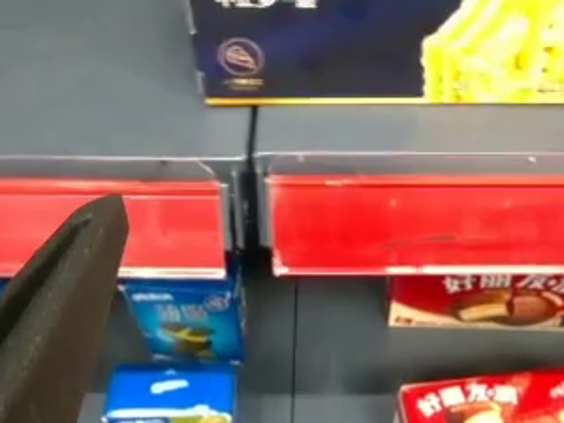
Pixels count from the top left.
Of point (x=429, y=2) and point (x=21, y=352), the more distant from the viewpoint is point (x=429, y=2).
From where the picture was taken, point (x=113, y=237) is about 11.9 cm away.
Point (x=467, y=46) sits 23.2 cm from the camera.
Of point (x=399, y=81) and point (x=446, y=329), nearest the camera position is point (x=399, y=81).
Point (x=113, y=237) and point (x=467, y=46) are 16.7 cm apart.
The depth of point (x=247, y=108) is 25.9 cm.
